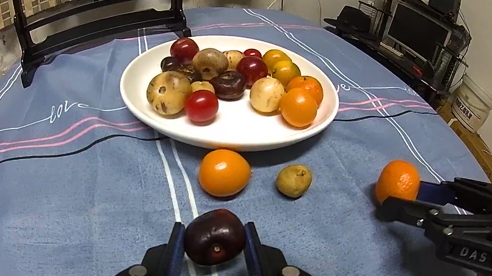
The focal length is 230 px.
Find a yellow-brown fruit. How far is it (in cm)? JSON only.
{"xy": [293, 180], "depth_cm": 16.5}
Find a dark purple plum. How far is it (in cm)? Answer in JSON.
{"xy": [215, 237], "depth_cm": 10.6}
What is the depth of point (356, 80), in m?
0.319
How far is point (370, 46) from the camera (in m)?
0.827
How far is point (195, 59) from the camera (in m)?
0.254
